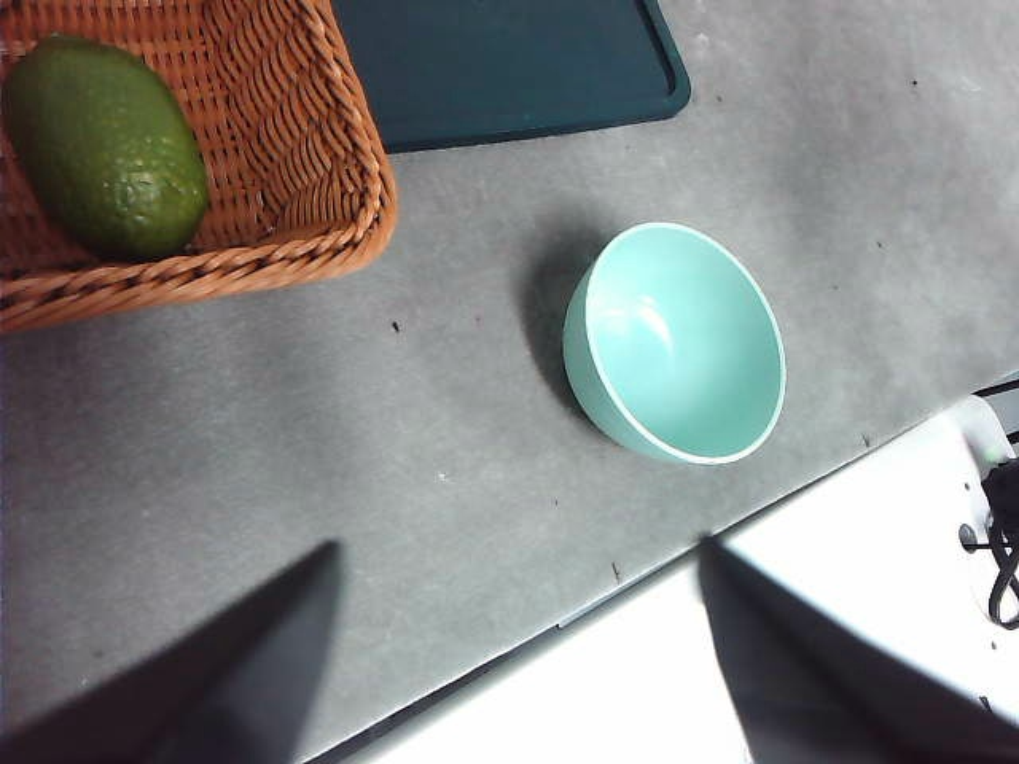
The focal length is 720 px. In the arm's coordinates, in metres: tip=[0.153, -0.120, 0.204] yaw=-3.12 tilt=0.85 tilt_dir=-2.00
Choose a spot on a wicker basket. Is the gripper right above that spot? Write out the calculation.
Wicker basket: pixel (260, 75)
Where the gripper would land: (307, 623)
Offset right in the picture: about -0.050 m
Offset up in the picture: about 0.212 m
Picture right, in the arm's axes = (cos(yaw), sin(yaw)) = (cos(-3.12), sin(-3.12)) = (-1.000, -0.022)
Picture up, in the arm's axes = (-sin(yaw), cos(yaw)) = (0.022, -1.000)
Move = offset right * picture right + offset up * picture up = -0.050 * (-1.000, -0.022) + 0.212 * (0.022, -1.000) = (0.055, -0.211) m
New position = tip + move = (0.153, -0.120) + (0.055, -0.211) = (0.208, -0.331) m
Length of the move = sqrt(0.055^2 + (-0.211)^2) = 0.218 m
Lined up (within 0.02 m)? 0.218 >= 0.02, so no
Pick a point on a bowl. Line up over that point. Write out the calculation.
Bowl: pixel (674, 354)
Where the gripper would land: (307, 623)
Offset right in the picture: about 0.182 m
Offset up in the picture: about 0.146 m
Picture right, in the arm's axes = (cos(yaw), sin(yaw)) = (cos(-3.12), sin(-3.12)) = (-1.000, -0.022)
Picture up, in the arm's axes = (-sin(yaw), cos(yaw)) = (0.022, -1.000)
Move = offset right * picture right + offset up * picture up = 0.182 * (-1.000, -0.022) + 0.146 * (0.022, -1.000) = (-0.179, -0.150) m
New position = tip + move = (0.153, -0.120) + (-0.179, -0.150) = (-0.026, -0.270) m
Length of the move = sqrt((-0.179)^2 + (-0.150)^2) = 0.234 m
Lined up already (within 0.02 m)? 0.234 >= 0.02, so no
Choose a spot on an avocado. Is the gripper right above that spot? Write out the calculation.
Avocado: pixel (104, 142)
Where the gripper would land: (307, 623)
Offset right in the picture: about -0.093 m
Offset up in the picture: about 0.140 m
Picture right, in the arm's axes = (cos(yaw), sin(yaw)) = (cos(-3.12), sin(-3.12)) = (-1.000, -0.022)
Picture up, in the arm's axes = (-sin(yaw), cos(yaw)) = (0.022, -1.000)
Move = offset right * picture right + offset up * picture up = -0.093 * (-1.000, -0.022) + 0.140 * (0.022, -1.000) = (0.096, -0.138) m
New position = tip + move = (0.153, -0.120) + (0.096, -0.138) = (0.249, -0.258) m
Length of the move = sqrt(0.096^2 + (-0.138)^2) = 0.168 m
Lined up (within 0.02 m)? 0.168 >= 0.02, so no
